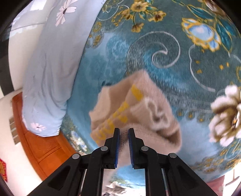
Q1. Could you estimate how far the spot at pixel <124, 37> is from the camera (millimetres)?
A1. ~189 millimetres

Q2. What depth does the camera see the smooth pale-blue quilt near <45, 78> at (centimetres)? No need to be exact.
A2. ~42 centimetres

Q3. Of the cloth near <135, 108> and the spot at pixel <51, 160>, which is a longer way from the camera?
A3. The spot at pixel <51, 160>

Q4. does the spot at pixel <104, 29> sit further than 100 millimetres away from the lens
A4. Yes

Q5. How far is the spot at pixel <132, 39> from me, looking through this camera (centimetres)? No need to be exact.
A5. ~18 centimetres

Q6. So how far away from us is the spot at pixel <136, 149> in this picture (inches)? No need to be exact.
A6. ~3 inches

